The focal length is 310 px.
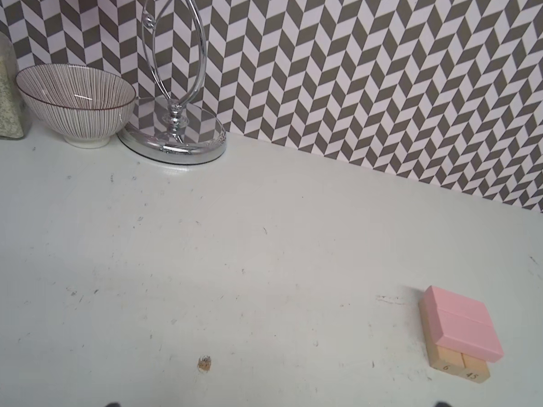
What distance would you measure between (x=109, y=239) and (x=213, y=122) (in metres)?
0.249

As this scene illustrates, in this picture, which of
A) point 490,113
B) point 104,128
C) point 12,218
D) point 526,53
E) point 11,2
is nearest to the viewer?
point 12,218

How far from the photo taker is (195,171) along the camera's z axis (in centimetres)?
40.4

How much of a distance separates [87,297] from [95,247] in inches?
2.05

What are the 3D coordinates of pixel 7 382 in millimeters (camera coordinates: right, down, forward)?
(-162, 103, 174)

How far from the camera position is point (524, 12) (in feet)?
1.549

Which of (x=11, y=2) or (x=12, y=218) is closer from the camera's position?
(x=12, y=218)

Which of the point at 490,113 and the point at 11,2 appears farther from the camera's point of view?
the point at 490,113

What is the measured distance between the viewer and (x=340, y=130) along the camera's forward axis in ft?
1.788

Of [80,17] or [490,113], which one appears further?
[490,113]

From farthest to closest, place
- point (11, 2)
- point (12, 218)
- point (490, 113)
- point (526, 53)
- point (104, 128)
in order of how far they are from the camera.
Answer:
point (490, 113) > point (526, 53) > point (11, 2) > point (104, 128) > point (12, 218)

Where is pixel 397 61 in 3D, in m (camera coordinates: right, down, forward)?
(0.194, -0.199, 0.496)

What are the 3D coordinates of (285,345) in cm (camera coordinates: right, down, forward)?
(1.2, 11.1, 24.3)

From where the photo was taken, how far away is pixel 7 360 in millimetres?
183

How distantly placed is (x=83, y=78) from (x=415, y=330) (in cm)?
47.9

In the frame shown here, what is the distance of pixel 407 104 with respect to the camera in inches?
20.73

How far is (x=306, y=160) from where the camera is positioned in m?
0.510

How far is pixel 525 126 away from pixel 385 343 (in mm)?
505

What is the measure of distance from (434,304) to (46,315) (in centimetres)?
33.7

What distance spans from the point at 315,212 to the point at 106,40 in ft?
1.276

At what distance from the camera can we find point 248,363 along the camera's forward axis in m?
0.222

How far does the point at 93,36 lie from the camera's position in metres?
0.474

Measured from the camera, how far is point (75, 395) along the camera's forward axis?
0.177 metres
